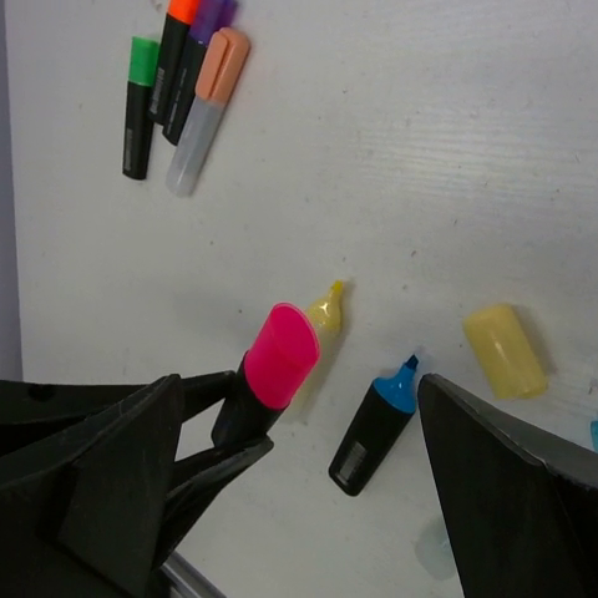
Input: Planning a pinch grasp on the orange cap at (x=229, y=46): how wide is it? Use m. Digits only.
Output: 0.024
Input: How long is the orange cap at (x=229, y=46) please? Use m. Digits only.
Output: 0.044
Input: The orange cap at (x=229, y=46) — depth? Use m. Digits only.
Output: 0.299
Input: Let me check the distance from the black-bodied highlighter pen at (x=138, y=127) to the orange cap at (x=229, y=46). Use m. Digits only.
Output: 0.118
